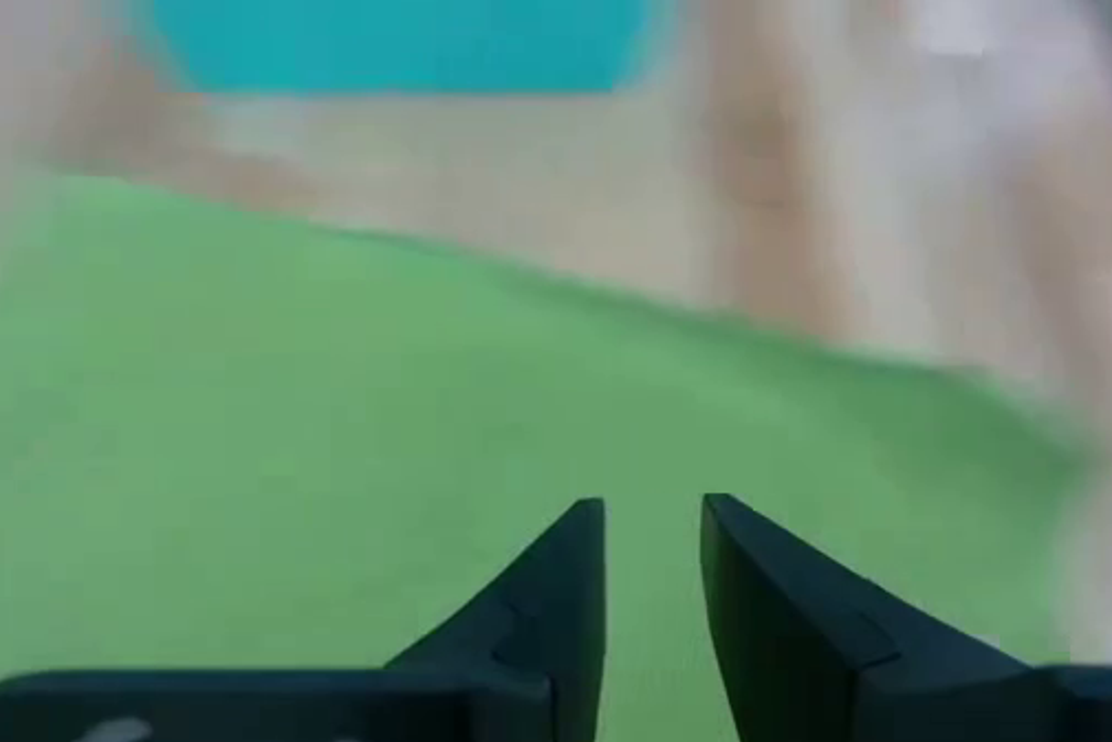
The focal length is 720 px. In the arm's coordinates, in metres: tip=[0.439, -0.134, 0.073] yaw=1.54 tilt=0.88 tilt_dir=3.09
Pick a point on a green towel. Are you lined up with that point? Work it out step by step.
Green towel: at (260, 419)
Where the gripper would land, going straight down: (618, 636)
Gap right in the picture ≈ -0.100 m
Gap up in the picture ≈ 0.059 m
Picture right, in the arm's axes = (cos(yaw), sin(yaw)) = (cos(1.54), sin(1.54)) = (0.031, 1.000)
Picture up, in the arm's axes = (-sin(yaw), cos(yaw)) = (-1.000, 0.031)
Move = gap right · picture right + gap up · picture up = -0.100 · (0.031, 1.000) + 0.059 · (-1.000, 0.031) = (-0.062, -0.098) m
New position = tip + move = (0.439, -0.134) + (-0.062, -0.098) = (0.377, -0.232) m
Length of the move = √((-0.062)² + (-0.098)²) = 0.116 m
Lined up (within 0.02 m)? 0.116 ≥ 0.02, so no
